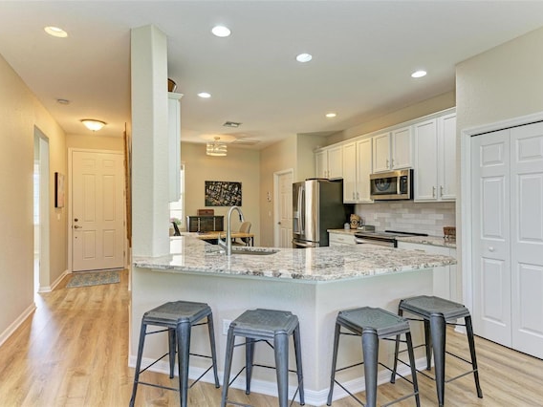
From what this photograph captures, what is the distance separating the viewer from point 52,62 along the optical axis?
3094 millimetres

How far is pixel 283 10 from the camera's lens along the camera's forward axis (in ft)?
7.40

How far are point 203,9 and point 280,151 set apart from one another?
4.56 metres

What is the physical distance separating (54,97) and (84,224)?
2.82 meters

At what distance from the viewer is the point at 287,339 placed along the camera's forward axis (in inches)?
68.5

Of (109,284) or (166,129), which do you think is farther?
(109,284)

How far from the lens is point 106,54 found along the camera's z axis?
115 inches

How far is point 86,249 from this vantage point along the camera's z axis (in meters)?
6.20

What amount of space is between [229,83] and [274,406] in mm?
3053

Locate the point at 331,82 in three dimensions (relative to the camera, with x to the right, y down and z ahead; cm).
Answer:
(65, -131, 358)

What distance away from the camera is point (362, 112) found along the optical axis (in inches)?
185

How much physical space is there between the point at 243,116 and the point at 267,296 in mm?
3395

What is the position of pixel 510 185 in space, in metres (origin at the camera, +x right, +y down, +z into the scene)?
(2.01, -0.15, 2.74)

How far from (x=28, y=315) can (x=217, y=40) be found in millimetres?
3548

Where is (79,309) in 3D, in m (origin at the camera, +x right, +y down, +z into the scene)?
(-2.26, 1.25, 3.99)

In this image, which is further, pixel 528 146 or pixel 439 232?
pixel 439 232

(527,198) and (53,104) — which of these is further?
(53,104)

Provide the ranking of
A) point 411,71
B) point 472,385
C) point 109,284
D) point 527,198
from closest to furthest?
point 472,385, point 527,198, point 411,71, point 109,284

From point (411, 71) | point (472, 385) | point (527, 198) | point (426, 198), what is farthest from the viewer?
point (426, 198)

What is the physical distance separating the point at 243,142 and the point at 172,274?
4.92 m

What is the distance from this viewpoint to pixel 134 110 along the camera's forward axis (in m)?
2.47

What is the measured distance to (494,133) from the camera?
2.88 meters

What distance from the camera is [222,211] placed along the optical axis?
7.47 metres
